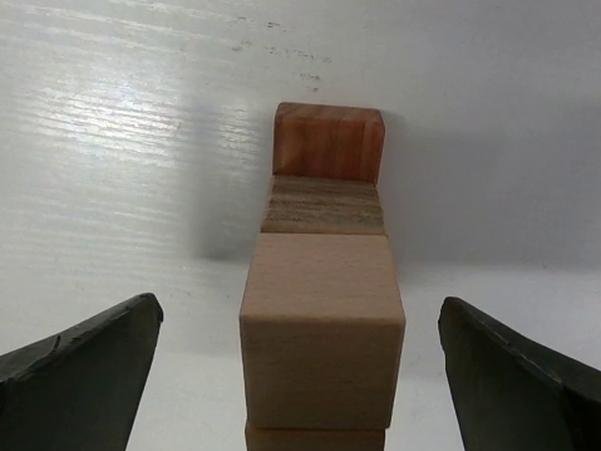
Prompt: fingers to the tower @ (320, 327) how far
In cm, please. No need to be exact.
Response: I'd put it at 6 cm.

